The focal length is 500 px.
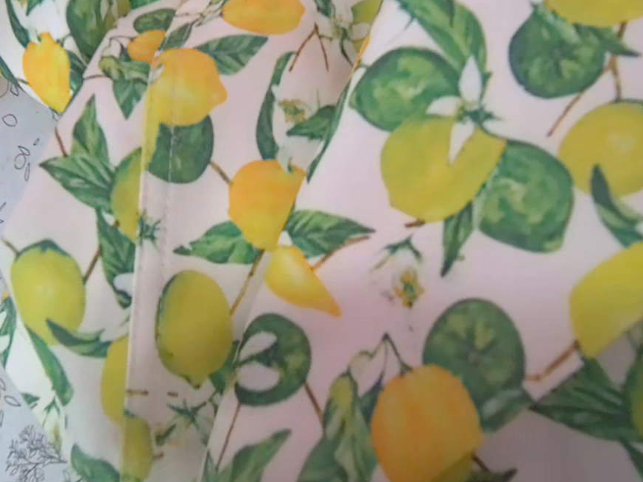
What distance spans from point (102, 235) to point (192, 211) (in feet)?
0.077

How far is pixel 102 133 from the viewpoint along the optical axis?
119 millimetres

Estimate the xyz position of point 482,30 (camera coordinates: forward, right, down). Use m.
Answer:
(0.111, 0.033, -0.042)

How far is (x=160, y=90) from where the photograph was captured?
0.123 meters

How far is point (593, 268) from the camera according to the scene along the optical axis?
100 mm

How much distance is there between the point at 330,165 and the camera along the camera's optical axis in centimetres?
11.1

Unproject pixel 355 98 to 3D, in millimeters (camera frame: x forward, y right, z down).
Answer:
(113, 7, -30)

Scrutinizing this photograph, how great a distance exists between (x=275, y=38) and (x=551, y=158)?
75 millimetres

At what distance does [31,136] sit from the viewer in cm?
18.3

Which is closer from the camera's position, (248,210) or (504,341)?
(504,341)

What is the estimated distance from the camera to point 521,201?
0.103m

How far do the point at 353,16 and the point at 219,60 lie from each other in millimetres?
51

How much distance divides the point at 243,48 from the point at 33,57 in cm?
7.0

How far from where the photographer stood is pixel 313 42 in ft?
0.467

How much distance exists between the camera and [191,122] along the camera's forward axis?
0.123 metres

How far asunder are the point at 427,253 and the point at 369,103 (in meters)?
0.033

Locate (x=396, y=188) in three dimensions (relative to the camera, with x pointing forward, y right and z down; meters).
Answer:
(0.108, 0.015, -0.011)

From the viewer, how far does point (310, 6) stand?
0.480 ft
